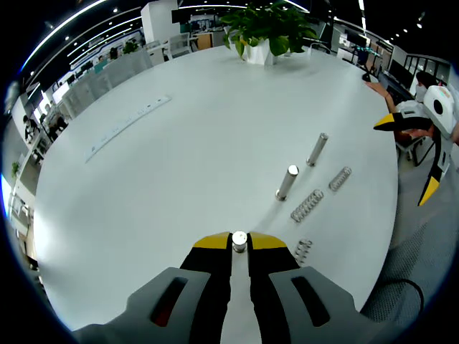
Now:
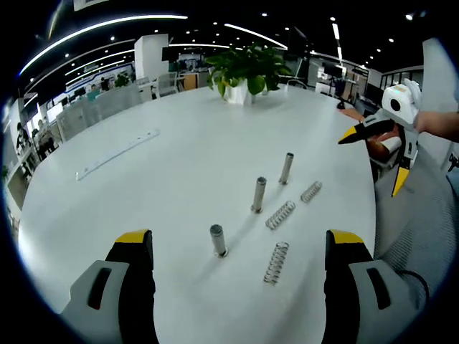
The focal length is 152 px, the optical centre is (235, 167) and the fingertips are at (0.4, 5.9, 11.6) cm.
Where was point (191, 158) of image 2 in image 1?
[208, 127]
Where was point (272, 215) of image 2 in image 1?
[298, 206]
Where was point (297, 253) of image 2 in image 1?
[320, 251]
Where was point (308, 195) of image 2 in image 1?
[337, 182]
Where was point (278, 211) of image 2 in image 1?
[305, 201]
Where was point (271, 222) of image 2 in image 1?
[297, 214]
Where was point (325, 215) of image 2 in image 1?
[351, 208]
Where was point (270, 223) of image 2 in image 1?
[296, 216]
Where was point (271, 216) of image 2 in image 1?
[297, 207]
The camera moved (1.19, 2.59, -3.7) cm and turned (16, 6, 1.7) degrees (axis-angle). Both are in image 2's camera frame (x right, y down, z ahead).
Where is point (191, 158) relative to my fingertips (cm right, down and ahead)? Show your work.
Match in image 1: (208, 127)
Lens distortion: small
Corrected for the turn = (208, 127) rotated by (-16, -6, -1.7) degrees = (192, 171)
Parallax in y = 171 - 158 = 13 px
Pixels from centre = 171 - 167 = 4 px
Depth = (focal length * move down - pixels from centre * move ahead) / parallax = (152 * 2.59 - 4 * (-3.7)) / 13 = (393.68 - (-14.8)) / 13 = 408.48 / 13 = 31.4 cm
Right of the camera ~ -9.3 cm
Down from the camera ~ -2.1 cm
Offset = (right, down, depth) - fingertips = (-9.3, -2.1, 31.4) - (0.4, 5.9, 11.6) = (-9.7, -8.0, 19.8) cm
Between the fingers? no
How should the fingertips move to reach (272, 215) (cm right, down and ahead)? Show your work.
Match in image 1: (298, 206)
Lens distortion: small
Corrected for the turn = (298, 206) rotated by (-16, -6, -1.7) degrees = (288, 251)
Parallax in y = 251 - 215 = 36 px
Pixels from centre = 251 - 167 = 84 px
Depth = (focal length * move down - pixels from centre * move ahead) / parallax = (152 * 2.59 - 84 * (-3.7)) / 36 = (393.68 - (-310.8)) / 36 = 704.48 / 36 = 19.6 cm
Right of the camera ~ 5.1 cm
Down from the camera ~ 6.5 cm
Offset = (right, down, depth) - fingertips = (5.1, 6.5, 19.6) - (0.4, 5.9, 11.6) = (4.7, 0.6, 8.0) cm
Between the fingers? no
